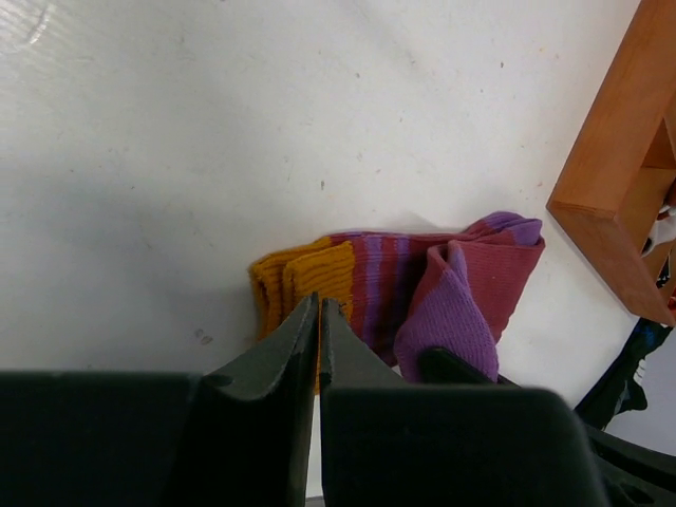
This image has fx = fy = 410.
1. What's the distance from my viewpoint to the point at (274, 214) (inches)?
It's about 6.9 in away.
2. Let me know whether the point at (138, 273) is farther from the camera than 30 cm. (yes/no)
No
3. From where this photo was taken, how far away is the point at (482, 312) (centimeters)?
About 25.5 cm from the camera.
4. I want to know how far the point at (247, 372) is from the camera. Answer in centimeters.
I'd say 8.0 cm.
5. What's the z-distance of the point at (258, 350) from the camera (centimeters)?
9.4 cm or so.
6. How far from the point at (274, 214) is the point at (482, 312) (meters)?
Estimated: 0.150 m.
